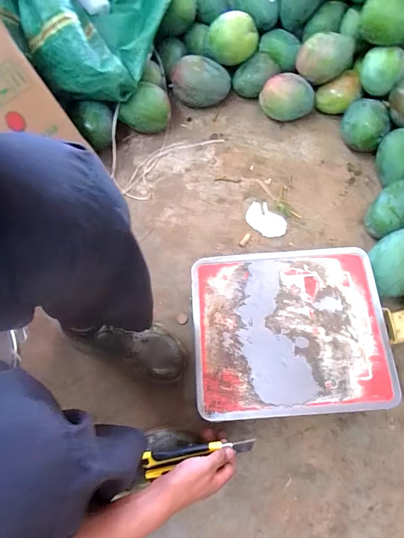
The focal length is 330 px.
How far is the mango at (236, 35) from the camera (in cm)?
82.3
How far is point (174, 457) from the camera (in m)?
0.497
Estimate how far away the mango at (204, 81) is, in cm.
86.7
